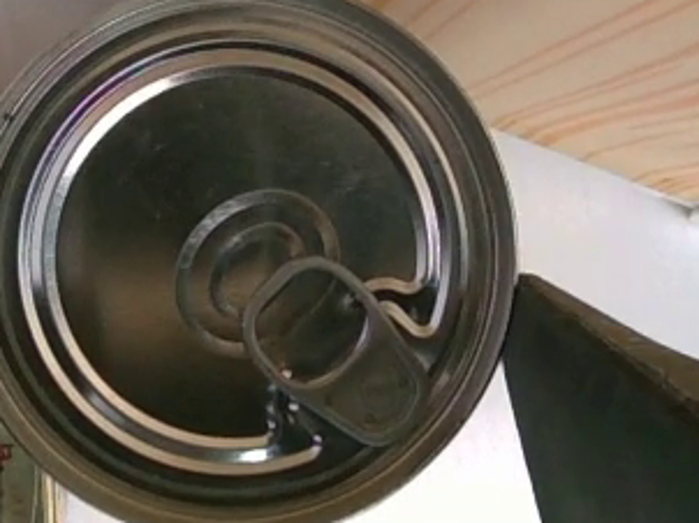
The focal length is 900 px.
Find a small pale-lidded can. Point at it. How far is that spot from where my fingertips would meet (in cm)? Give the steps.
Where the fingertips would meet: pixel (229, 301), depth ≈ 14.9 cm
Small pale-lidded can: pixel (232, 227), depth ≈ 13.3 cm
Forward = object depth − fingertip depth = 13.3 − 14.9 = -1.6 cm
Right of the fingertips ≈ 0.1 cm
Down from the fingertips ≈ -1.3 cm
Distance = √(forward² + right² + down²) = √((-1.6)² + 0.1² + (-1.3)²) = 2.1 cm
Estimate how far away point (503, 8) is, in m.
0.156
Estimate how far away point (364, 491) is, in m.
0.129
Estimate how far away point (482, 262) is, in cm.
13.3
